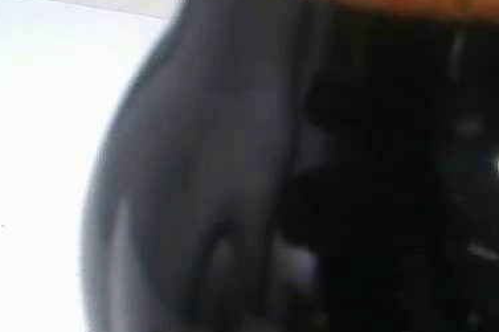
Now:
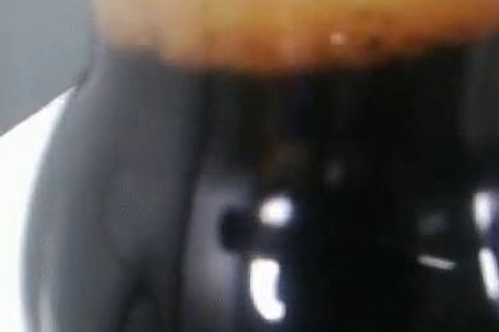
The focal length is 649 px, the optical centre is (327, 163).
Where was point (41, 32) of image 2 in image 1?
out of view
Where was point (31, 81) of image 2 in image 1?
out of view
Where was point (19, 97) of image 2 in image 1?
out of view
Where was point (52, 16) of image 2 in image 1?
out of view
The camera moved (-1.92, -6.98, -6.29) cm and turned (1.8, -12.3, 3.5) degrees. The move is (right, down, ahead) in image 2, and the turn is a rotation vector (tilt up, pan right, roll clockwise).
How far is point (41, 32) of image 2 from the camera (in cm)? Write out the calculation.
Match in image 1: out of view, so can't triangulate
Depth by eye ≈ 110.2 cm
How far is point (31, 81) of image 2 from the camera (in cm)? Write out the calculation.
Match in image 1: out of view, so can't triangulate
Depth by eye ≈ 111.3 cm
